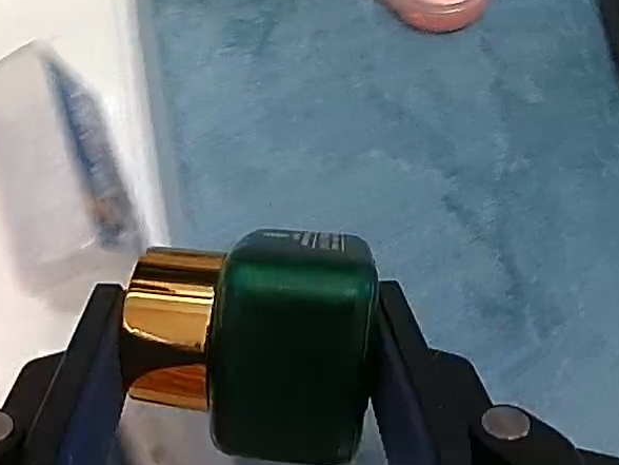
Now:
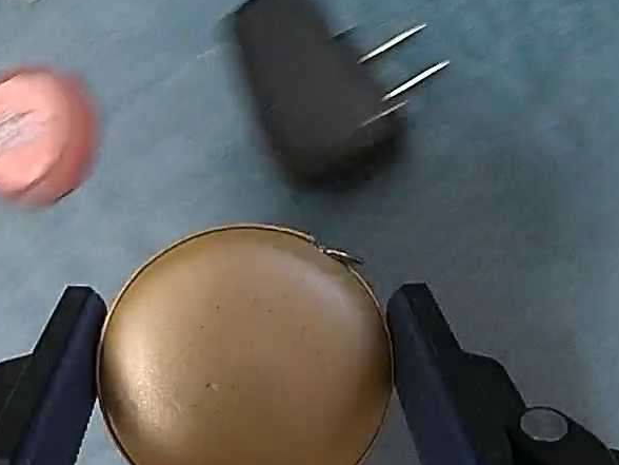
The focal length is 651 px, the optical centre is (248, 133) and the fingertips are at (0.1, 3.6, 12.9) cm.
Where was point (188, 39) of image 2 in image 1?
out of view
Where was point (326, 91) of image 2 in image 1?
out of view
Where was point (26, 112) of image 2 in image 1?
out of view
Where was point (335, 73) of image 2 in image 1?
out of view
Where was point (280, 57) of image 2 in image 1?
out of view
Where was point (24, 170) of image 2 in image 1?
out of view
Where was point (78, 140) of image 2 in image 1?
[478, 0]
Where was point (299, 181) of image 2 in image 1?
out of view
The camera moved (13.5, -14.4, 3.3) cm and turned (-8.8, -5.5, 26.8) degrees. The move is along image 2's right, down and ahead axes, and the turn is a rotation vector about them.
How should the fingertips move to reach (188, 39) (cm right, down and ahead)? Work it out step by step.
Same point in image 1: out of view, so can't triangulate
Estimated depth ~ 21.1 cm
Right of the camera = (x - centre x) * depth / focal length = (188 - 248) * 21.1 / 651 = -1.9 cm
Down from the camera = (y - centre y) * depth / focal length = (39 - 133) * 21.1 / 651 = -3.0 cm
Offset = (right, down, depth) - fingertips = (-1.9, -3.0, 21.1) - (0.1, 3.6, 12.9) = (-2.0, -6.6, 8.2) cm
Is that point where the fingertips would close? no
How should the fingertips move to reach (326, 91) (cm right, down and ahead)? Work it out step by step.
Same point in image 1: out of view, so can't triangulate
Estimated depth ~ 17.0 cm
Right of the camera = (x - centre x) * depth / focal length = (326 - 248) * 17.0 / 651 = 2.0 cm
Down from the camera = (y - centre y) * depth / focal length = (91 - 133) * 17.0 / 651 = -1.1 cm
Offset = (right, down, depth) - fingertips = (2.0, -1.1, 17.0) - (0.1, 3.6, 12.9) = (1.9, -4.7, 4.1) cm
Is that point where the fingertips would close? no
